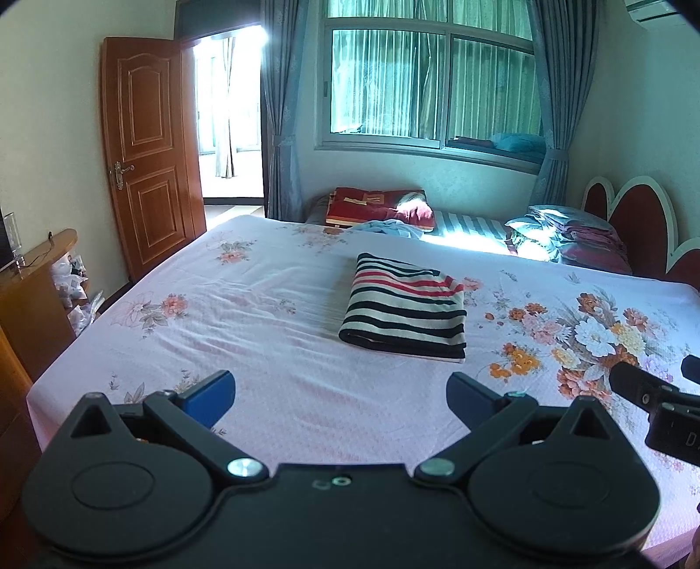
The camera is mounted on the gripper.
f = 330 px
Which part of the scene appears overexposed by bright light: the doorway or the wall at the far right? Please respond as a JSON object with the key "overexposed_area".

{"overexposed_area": "doorway"}

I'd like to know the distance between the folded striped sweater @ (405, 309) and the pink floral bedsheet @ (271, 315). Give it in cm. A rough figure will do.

25 centimeters.

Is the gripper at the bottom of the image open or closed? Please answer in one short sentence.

The gripper is open.

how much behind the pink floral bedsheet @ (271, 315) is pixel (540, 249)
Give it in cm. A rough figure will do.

75 centimeters.

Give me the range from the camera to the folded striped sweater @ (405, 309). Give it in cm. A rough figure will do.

57 centimeters.

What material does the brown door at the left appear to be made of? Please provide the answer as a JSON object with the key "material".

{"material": "wood"}

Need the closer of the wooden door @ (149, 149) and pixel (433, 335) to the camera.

Pixel (433, 335).

